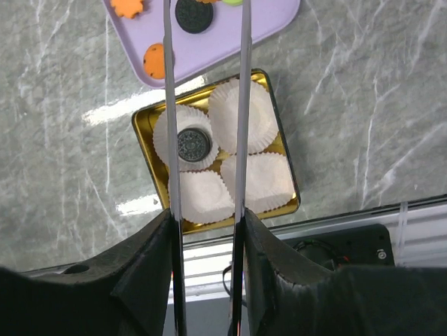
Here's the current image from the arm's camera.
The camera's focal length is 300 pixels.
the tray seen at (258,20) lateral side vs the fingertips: right
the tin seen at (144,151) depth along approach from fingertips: 185 millimetres
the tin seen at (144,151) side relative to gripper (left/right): left
